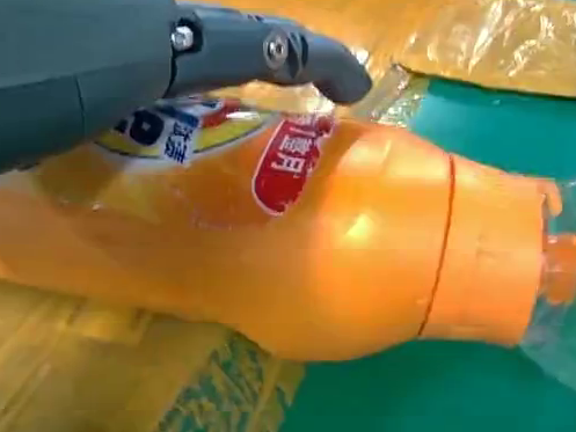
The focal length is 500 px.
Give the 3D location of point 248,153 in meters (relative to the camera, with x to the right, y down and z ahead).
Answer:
(-0.011, -0.017, 0.138)

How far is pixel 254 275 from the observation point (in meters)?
0.138

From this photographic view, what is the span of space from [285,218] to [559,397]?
0.107 metres

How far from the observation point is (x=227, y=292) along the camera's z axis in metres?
0.141

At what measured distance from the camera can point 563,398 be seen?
0.540 ft

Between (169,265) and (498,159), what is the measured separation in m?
0.167

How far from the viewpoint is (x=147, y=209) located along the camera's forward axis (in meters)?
0.140

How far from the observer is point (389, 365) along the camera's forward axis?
173 millimetres

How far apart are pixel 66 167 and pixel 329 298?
85 millimetres

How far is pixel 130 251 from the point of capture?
0.471 feet

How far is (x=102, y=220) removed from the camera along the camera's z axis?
142 millimetres

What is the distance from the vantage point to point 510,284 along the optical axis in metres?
0.134

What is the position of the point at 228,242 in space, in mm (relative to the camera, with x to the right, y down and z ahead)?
(-17, 7, 138)

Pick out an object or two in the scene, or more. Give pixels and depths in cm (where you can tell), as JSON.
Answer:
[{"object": "orange bottle", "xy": [320, 248], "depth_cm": 13.3}, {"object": "yellow sheet", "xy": [527, 38]}]

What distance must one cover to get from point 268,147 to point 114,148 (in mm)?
44
